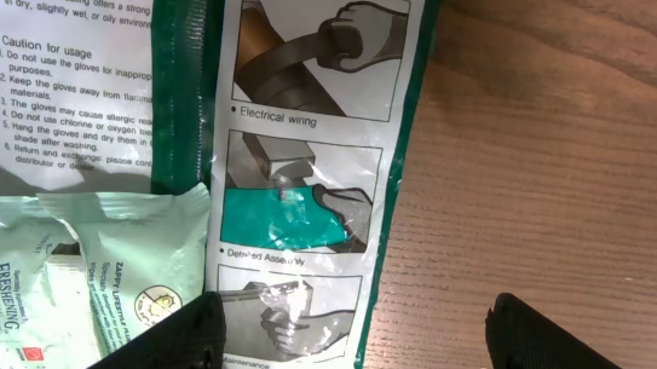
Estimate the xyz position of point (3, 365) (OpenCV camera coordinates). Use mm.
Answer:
(-98, 55, 125)

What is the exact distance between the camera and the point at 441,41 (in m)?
0.131

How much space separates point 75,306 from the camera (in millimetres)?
119

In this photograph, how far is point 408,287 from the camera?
160 millimetres

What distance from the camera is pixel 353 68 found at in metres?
0.121

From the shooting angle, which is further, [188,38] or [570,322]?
[570,322]

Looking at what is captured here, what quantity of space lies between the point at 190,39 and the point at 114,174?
0.051 metres

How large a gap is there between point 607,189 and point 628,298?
0.182ft

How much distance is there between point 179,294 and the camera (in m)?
0.118

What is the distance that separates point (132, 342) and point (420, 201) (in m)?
0.106

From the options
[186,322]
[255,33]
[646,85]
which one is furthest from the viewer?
[646,85]

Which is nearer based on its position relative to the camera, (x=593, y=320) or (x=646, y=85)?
(x=646, y=85)

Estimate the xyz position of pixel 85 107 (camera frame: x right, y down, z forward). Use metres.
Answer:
(-0.074, -0.024, 0.124)

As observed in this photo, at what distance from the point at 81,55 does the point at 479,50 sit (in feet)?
0.415

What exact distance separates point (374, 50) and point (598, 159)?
9.9cm

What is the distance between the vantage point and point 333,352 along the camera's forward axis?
0.502ft

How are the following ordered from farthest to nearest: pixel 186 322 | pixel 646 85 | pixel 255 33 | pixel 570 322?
pixel 570 322
pixel 646 85
pixel 255 33
pixel 186 322

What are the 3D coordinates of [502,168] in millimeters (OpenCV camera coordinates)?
(66, -6, 145)

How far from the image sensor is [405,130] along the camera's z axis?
13.4 centimetres

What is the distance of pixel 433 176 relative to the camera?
0.477 feet

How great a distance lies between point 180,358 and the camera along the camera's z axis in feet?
0.260

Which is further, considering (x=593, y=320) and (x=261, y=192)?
(x=593, y=320)
